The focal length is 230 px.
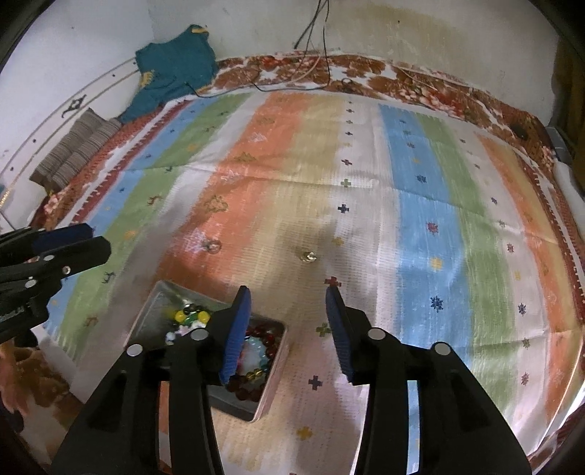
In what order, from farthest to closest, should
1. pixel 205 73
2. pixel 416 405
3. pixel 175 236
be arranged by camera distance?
1. pixel 205 73
2. pixel 175 236
3. pixel 416 405

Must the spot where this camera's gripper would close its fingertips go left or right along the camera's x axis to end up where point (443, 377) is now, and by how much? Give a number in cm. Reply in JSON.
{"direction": "right", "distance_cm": 4.8}

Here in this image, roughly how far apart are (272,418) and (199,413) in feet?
0.58

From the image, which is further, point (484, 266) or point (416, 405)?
point (484, 266)

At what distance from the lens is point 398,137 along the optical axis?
0.42 metres

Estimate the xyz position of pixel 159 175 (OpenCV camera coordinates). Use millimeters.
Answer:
(-269, -129, 387)

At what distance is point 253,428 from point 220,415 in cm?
3.6

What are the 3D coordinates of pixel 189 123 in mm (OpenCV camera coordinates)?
(-280, -317, 513)

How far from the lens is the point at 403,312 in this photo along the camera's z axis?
0.23m

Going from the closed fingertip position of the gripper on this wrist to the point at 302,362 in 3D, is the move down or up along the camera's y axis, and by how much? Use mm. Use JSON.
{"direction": "down", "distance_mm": 87}

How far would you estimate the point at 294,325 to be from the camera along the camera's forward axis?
22.9cm

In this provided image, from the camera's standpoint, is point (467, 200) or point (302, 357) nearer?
point (302, 357)

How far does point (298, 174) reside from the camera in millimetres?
360

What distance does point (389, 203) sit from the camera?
312 millimetres

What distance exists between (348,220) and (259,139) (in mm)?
264

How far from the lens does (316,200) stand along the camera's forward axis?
0.32 metres

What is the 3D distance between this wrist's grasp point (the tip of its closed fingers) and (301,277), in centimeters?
13.3

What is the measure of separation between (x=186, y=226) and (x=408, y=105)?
0.69 meters

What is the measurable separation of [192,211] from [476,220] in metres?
0.47

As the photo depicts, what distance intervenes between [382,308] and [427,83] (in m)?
0.85

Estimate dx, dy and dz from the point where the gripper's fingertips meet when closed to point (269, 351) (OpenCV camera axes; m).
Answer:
(-0.023, 0.074, 0.073)

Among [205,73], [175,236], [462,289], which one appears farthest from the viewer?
[205,73]

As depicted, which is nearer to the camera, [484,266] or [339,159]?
[484,266]

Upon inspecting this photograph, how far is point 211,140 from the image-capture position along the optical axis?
0.45 metres

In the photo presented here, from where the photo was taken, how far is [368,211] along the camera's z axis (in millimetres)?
306

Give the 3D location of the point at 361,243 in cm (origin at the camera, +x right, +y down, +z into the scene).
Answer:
(8.9, 0.6, 28.0)

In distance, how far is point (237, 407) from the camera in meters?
0.17
